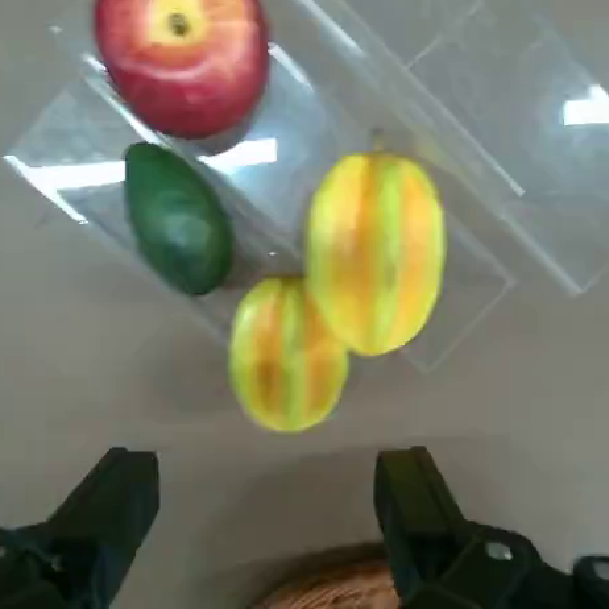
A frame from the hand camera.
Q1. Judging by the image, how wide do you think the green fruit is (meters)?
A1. about 0.054 m

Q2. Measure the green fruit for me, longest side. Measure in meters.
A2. about 0.096 m

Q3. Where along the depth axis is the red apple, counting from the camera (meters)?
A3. about 0.206 m

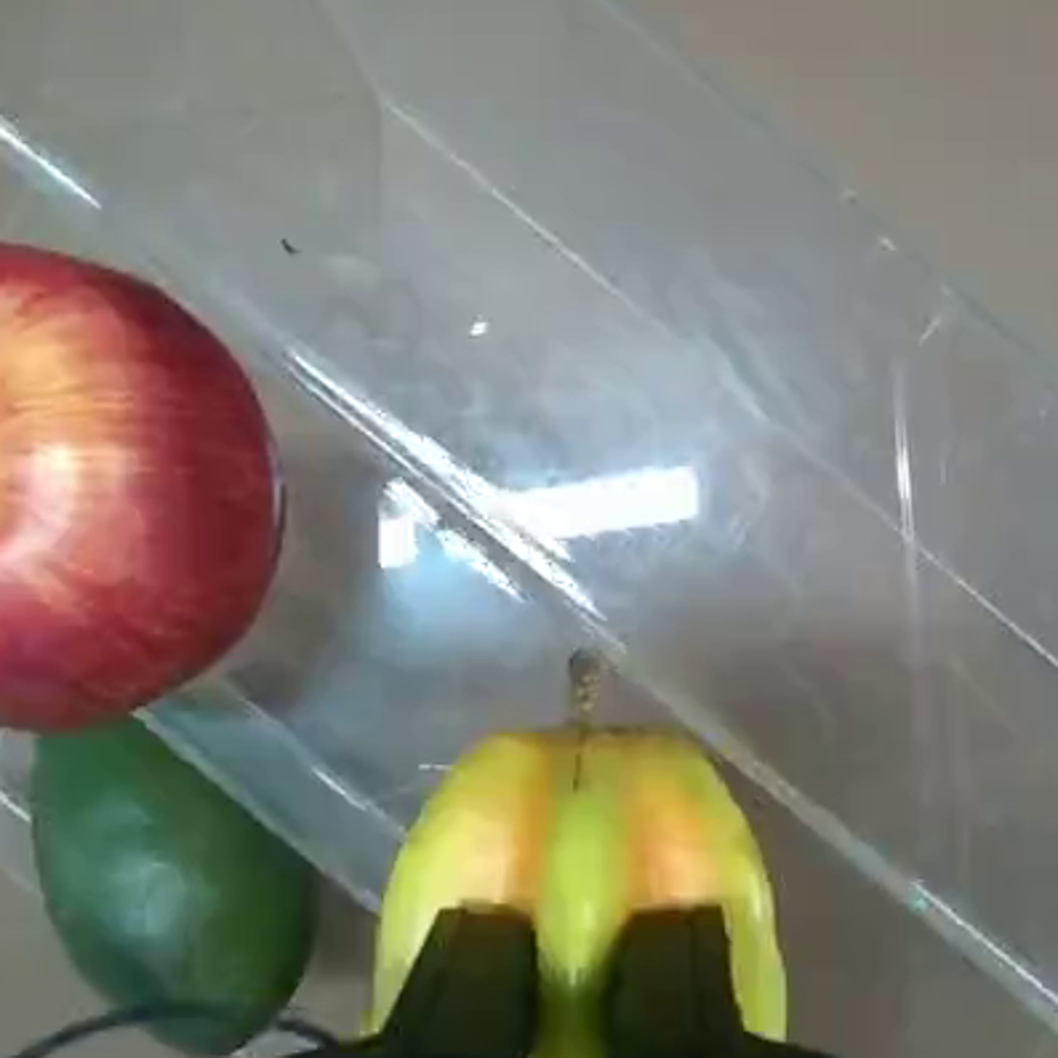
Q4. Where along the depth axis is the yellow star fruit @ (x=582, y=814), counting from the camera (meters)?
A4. about 0.148 m

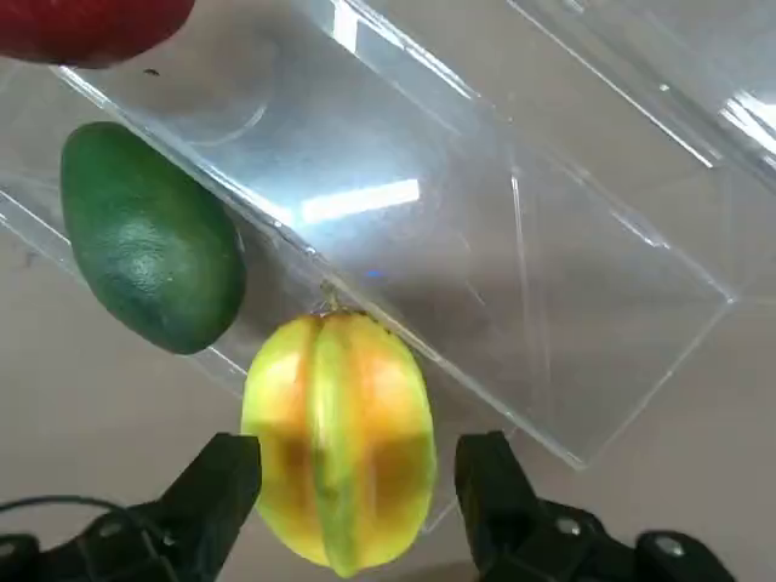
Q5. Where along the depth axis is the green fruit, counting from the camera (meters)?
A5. about 0.162 m

